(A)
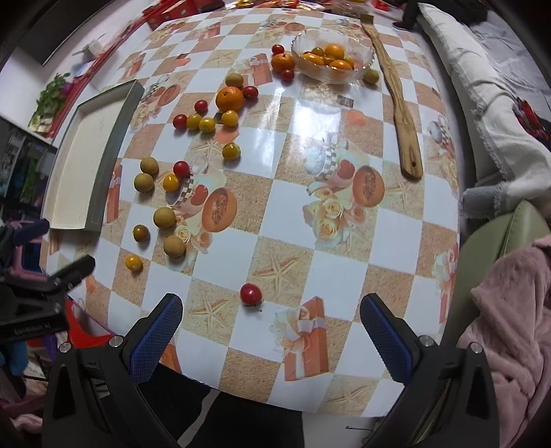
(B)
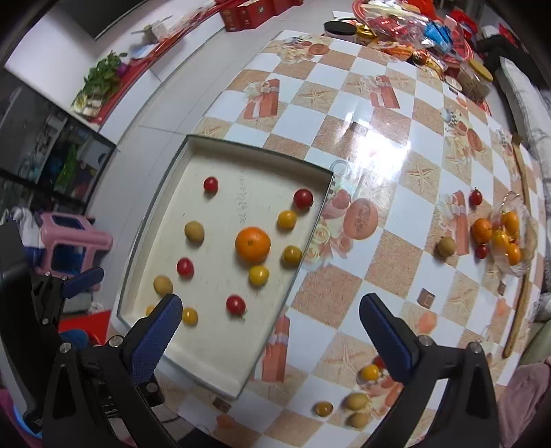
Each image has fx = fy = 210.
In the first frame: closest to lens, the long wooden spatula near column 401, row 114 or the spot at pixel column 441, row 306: spot at pixel column 441, row 306
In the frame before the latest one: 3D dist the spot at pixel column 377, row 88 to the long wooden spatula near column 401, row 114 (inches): 2.5
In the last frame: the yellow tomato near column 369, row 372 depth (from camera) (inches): 7.4
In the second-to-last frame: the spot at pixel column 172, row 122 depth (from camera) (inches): 10.5
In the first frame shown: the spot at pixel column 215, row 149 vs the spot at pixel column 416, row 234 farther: spot at pixel column 215, row 149
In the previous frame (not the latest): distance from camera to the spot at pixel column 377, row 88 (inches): 9.6
